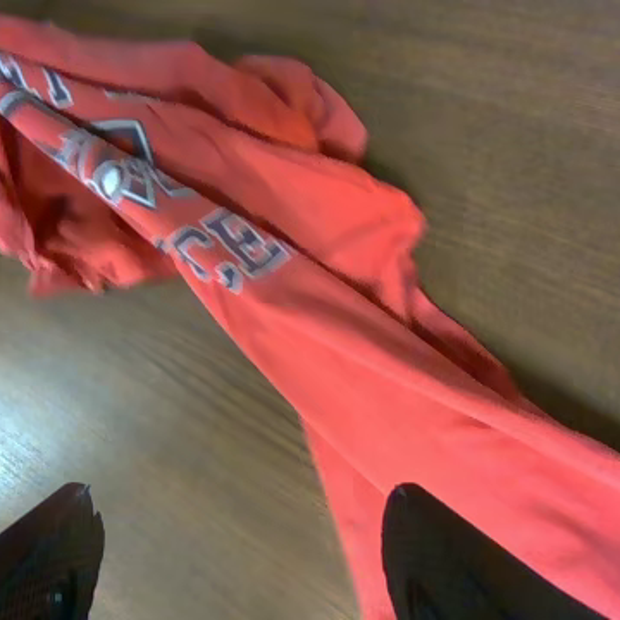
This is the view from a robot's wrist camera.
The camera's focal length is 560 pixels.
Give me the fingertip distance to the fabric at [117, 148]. roughly 13.8in
